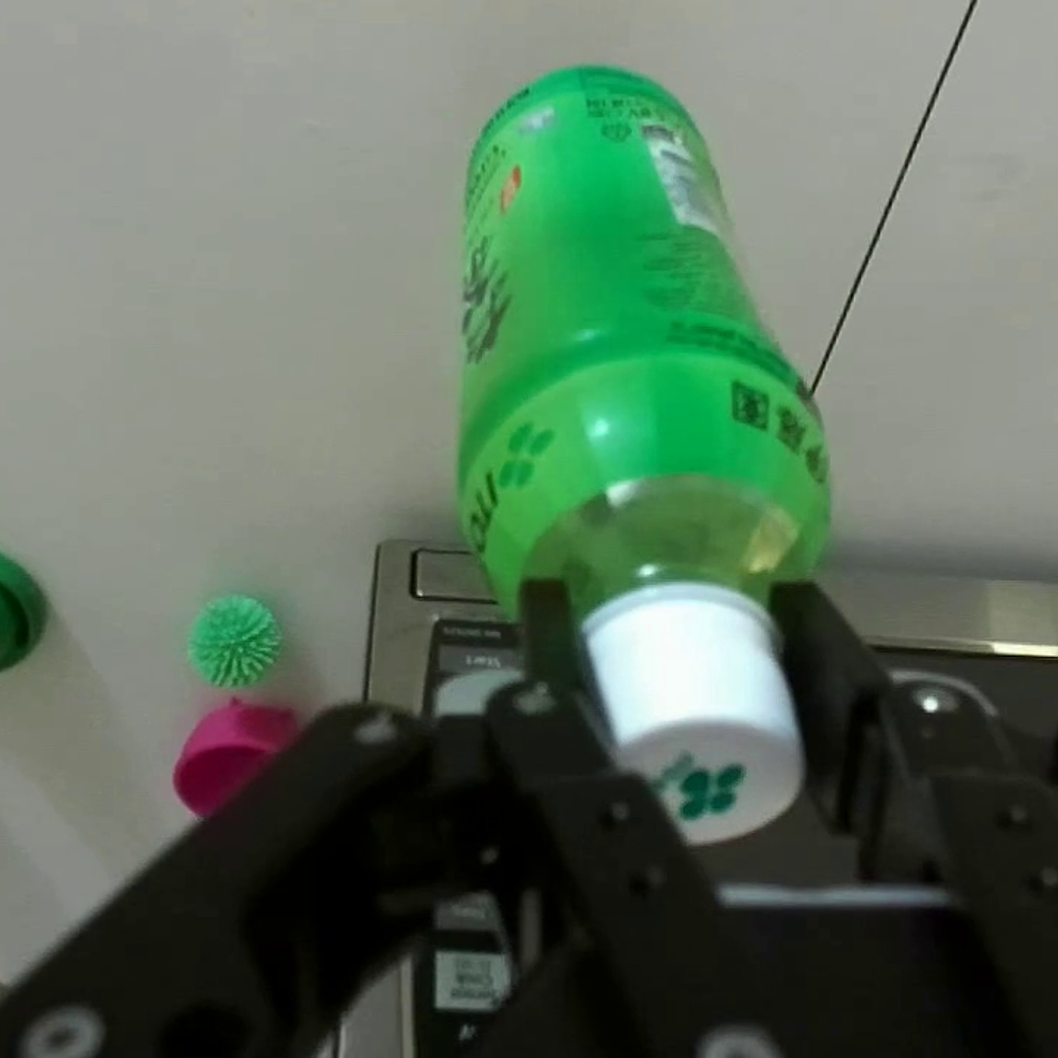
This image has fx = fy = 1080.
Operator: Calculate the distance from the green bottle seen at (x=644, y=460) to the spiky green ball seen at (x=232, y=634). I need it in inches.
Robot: 11.9in.
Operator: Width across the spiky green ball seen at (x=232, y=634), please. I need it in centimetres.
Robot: 3.6cm.
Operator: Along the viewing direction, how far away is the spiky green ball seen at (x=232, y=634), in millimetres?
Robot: 437mm.
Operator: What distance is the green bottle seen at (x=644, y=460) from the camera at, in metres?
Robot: 0.169m.
